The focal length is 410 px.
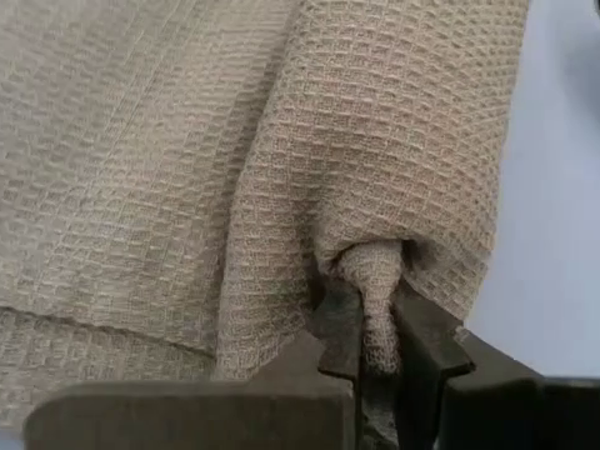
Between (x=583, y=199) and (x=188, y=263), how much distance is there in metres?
0.162

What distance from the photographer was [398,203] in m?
0.092

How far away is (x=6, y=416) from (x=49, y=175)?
0.055 metres

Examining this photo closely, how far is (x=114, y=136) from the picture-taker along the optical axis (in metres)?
0.112

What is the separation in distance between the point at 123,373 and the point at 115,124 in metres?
0.065

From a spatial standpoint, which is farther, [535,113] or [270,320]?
[535,113]

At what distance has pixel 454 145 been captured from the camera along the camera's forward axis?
0.095 metres

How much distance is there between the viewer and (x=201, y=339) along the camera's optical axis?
0.339 feet

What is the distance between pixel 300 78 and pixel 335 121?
14mm

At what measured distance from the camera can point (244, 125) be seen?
0.116 meters

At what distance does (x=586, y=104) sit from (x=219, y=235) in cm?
19.1

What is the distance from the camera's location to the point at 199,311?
0.104 metres

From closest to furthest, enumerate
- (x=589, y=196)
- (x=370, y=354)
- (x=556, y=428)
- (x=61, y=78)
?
(x=556, y=428)
(x=370, y=354)
(x=61, y=78)
(x=589, y=196)

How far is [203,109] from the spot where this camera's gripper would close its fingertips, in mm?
69

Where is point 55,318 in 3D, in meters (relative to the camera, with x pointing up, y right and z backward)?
(-0.022, -0.056, -0.097)

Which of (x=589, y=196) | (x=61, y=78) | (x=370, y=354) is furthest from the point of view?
(x=589, y=196)

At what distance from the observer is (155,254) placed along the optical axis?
0.339ft

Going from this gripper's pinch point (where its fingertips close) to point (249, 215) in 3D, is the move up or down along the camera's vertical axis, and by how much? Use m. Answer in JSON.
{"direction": "up", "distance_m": 0.023}

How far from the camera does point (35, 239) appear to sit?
10.0 cm

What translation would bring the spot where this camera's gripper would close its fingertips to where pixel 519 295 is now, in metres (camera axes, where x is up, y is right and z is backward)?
(-0.005, 0.060, -0.028)

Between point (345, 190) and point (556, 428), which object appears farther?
point (345, 190)

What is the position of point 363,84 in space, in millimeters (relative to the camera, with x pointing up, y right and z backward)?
(32, 15, -92)

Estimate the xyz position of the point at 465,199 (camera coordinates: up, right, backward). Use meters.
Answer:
(0.006, 0.040, -0.094)

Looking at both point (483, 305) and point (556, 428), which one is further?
point (483, 305)

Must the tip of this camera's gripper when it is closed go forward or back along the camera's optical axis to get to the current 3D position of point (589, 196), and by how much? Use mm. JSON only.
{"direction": "forward", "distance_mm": 57}

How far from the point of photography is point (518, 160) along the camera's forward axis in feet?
0.523

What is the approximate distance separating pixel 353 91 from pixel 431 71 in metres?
0.020
